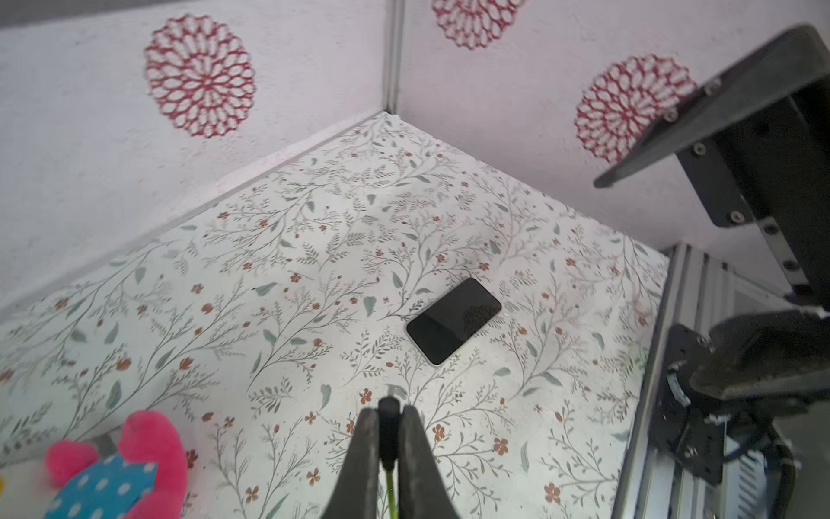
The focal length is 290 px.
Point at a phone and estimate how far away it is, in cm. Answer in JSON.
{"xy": [456, 316], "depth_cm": 41.6}
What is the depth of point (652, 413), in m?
0.364
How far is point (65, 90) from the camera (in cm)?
34.6
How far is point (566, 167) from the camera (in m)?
0.651
